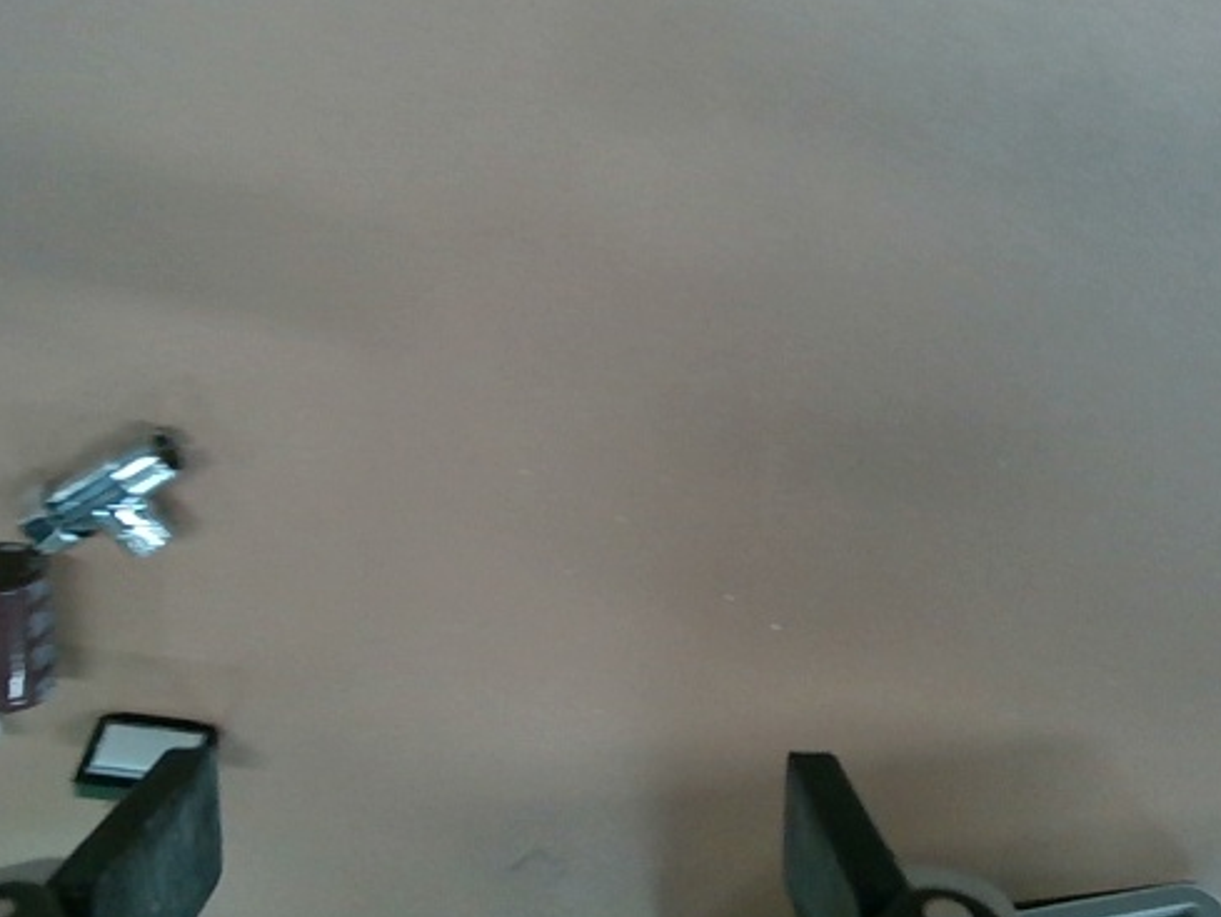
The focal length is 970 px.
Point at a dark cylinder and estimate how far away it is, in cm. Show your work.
Position in the image: (8, 625)
Edge pixels: (1, 542), (16, 711)
Apparent span = sqrt((16 - 1)^2 + (711 - 542)^2) = 170 px
Actual span: about 6.6 cm
Depth = focal length * actual span / apparent span = 970 * 6.6 / 170 = 37.7 cm
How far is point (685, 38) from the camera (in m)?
0.291
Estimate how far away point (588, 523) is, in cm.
37.3
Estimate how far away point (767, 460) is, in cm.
36.3
